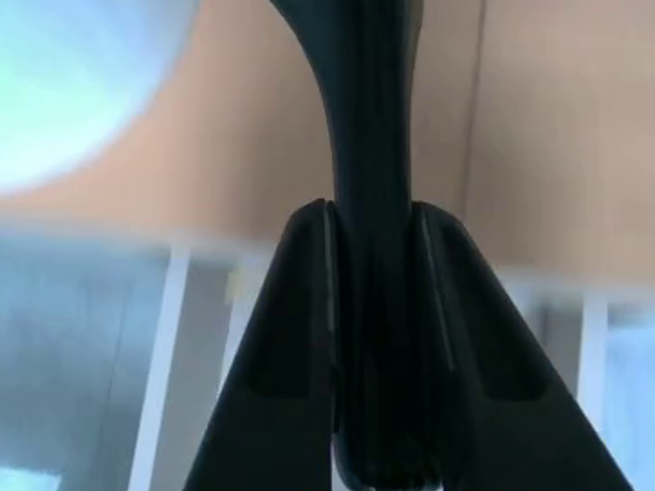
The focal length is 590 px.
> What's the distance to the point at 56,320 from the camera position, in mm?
1154 millimeters.
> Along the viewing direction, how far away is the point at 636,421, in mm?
934 millimeters.
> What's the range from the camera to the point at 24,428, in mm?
1123 millimeters.
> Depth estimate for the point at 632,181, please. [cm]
23.3 centimeters.
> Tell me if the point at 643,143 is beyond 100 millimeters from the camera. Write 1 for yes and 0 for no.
1
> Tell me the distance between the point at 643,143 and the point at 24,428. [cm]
119.9 centimeters.
